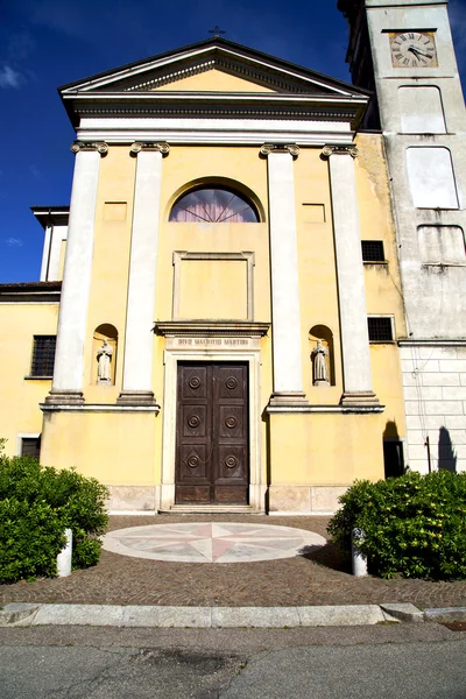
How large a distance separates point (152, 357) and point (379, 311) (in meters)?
6.91

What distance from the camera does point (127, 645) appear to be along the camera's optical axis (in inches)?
157

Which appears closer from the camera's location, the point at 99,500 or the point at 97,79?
the point at 99,500

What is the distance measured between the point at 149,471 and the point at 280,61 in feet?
41.2

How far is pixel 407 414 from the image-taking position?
13961mm

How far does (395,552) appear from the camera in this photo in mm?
5809

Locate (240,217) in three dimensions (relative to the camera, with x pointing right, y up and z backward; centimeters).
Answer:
(23, 396, -1452)

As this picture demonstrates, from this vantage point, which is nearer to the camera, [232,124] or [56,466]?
[56,466]

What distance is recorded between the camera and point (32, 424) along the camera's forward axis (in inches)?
556

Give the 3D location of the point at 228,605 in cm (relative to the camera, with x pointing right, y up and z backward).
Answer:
(-4, -258, -489)

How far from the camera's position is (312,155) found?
48.1ft

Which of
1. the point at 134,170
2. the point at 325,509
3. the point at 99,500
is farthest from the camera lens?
the point at 134,170

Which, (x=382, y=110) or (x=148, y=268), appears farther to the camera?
(x=382, y=110)

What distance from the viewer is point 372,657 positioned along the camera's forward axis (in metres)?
3.76

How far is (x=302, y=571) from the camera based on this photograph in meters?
6.25

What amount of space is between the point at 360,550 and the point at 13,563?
4044mm

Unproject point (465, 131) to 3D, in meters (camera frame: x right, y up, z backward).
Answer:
(7.88, 7.41, -16.45)

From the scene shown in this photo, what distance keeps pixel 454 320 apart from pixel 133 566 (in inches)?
472

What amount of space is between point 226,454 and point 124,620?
8.13m

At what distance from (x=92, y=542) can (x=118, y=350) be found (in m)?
7.37

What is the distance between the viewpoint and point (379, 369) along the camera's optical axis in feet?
46.5

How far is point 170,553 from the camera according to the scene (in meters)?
7.25

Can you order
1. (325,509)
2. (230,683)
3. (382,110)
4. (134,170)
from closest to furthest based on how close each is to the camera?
(230,683) → (325,509) → (134,170) → (382,110)
